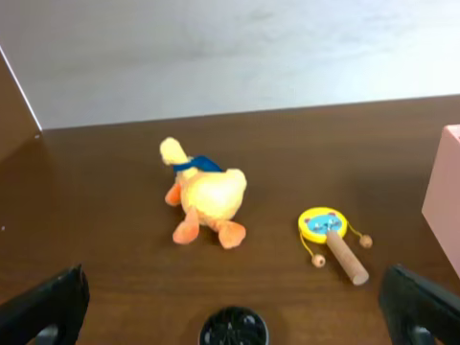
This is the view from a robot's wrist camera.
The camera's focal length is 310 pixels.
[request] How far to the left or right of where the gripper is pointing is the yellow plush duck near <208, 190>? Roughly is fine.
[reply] left: 30 millimeters
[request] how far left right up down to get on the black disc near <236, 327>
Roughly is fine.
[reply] right: 1 millimeter, then down: 135 millimeters
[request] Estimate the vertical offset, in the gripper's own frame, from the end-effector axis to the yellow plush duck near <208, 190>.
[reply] down: 92 millimeters
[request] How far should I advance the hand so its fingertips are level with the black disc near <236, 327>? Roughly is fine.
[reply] around 88 millimeters
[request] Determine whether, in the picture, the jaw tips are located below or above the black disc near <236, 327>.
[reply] above
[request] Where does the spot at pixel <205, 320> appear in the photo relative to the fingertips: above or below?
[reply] below
